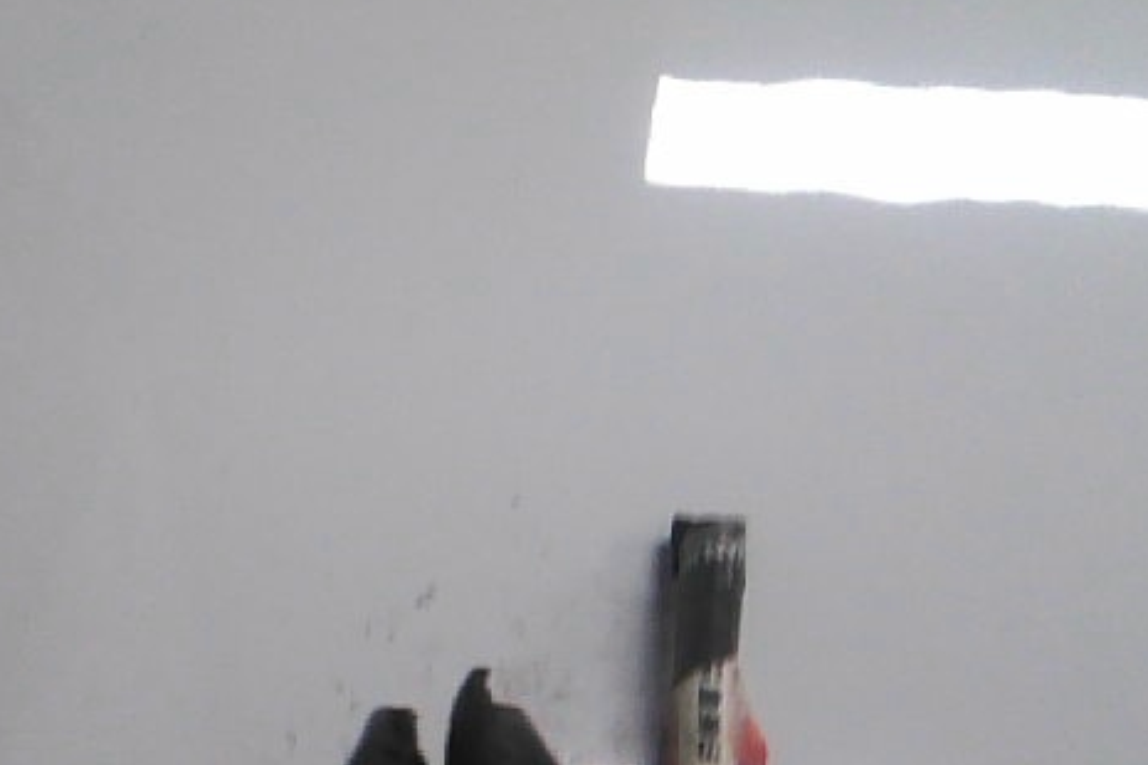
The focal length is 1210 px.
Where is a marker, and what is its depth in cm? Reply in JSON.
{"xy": [707, 541], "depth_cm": 36.0}
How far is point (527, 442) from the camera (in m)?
0.393
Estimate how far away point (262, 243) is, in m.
0.408
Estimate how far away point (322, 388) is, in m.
0.397
